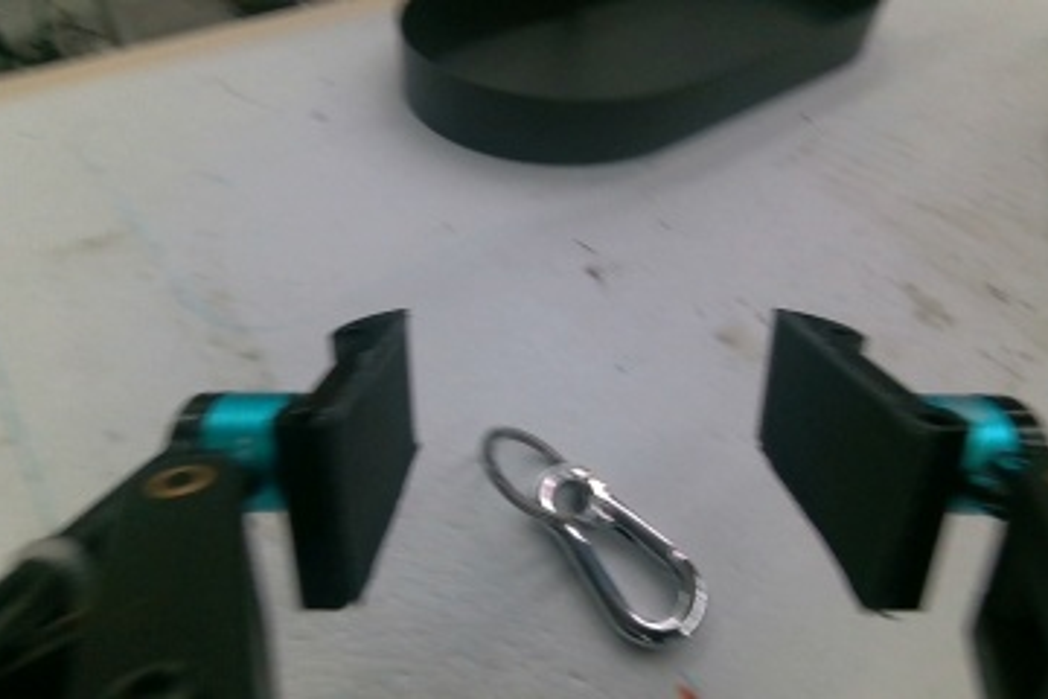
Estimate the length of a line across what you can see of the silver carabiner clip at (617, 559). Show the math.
Real size ≈ 7.2 cm
Edge pixels: (490, 432), (692, 634)
Size in the image = √((692 − 490)² + (634 − 432)²) = 286 px
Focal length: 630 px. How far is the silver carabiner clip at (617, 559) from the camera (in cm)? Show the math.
Depth = focal length × real size / size in the image = 630 × 7.2 / 286 = 15.9 cm
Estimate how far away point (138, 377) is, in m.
0.184
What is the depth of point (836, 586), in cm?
15.1
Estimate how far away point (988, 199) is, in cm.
26.5
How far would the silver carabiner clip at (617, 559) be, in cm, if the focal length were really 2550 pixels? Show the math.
Depth = focal length × real size / size in the image = 2550 × 7.2 / 286 = 64.2 cm
